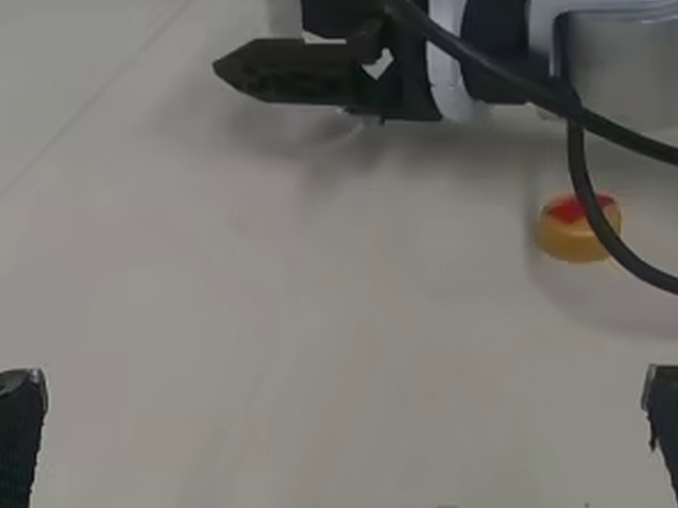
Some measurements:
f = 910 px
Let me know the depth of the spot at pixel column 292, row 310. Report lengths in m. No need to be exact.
0.32
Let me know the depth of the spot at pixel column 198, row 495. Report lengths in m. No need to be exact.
0.26
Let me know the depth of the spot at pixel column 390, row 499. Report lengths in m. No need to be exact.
0.25
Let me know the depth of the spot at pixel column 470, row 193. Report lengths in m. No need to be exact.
0.37
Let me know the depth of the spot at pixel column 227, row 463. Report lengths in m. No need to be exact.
0.27
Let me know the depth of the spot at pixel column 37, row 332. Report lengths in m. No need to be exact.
0.32
